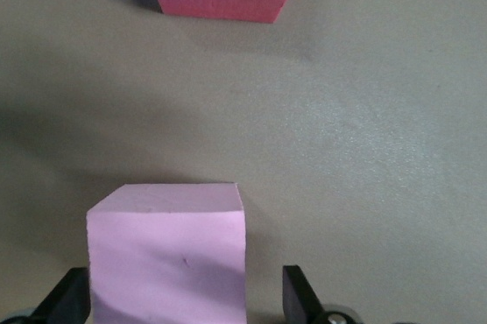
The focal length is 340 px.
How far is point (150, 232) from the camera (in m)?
0.128
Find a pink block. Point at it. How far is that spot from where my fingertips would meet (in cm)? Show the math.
Where the fingertips would meet: at (186, 271), depth ≈ 16.4 cm
Pink block: at (166, 243), depth ≈ 12.8 cm
Ahead = object depth − fingertip depth = 12.8 − 16.4 = -3.6 cm
Right of the fingertips ≈ -0.5 cm
Down from the fingertips ≈ -2.4 cm
Distance = √(ahead² + right² + down²) = √((-3.6)² + (-0.5)² + (-2.4)²) = 4.4 cm
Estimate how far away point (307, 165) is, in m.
0.189
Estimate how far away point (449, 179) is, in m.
0.189
